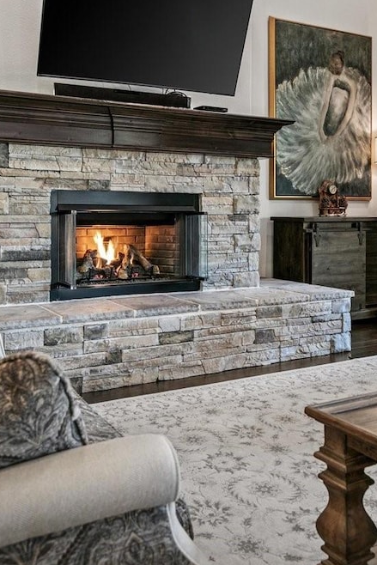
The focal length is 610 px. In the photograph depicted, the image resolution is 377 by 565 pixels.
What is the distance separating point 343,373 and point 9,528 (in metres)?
2.86

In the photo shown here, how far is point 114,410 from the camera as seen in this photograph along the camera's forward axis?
9.92ft

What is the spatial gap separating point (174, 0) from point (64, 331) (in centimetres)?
232

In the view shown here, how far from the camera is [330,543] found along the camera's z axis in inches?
61.9

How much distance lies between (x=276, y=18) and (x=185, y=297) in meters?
2.78

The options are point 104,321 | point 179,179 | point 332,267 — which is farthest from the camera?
point 332,267

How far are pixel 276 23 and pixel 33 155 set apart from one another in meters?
2.72

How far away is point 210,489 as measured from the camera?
2.19 metres

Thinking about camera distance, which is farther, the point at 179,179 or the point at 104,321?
the point at 179,179

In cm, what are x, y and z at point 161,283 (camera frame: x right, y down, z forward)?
(-19, 1, 420)

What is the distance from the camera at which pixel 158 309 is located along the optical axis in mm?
3588

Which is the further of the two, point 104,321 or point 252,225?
point 252,225

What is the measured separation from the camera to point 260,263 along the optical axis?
206 inches

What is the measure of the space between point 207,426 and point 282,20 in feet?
12.7

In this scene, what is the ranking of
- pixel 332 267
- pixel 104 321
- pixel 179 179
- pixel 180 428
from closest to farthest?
pixel 180 428 → pixel 104 321 → pixel 179 179 → pixel 332 267

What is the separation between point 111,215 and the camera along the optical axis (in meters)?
4.06

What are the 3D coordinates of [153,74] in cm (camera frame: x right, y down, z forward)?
(-24, -140, 399)

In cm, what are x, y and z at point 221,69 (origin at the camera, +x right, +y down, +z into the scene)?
(24, -154, 429)

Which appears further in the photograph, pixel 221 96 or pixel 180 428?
pixel 221 96

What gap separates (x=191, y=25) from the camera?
4.07m

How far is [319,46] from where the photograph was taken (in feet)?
17.6

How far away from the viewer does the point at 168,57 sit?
4.03 metres

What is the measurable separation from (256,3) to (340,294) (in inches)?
104
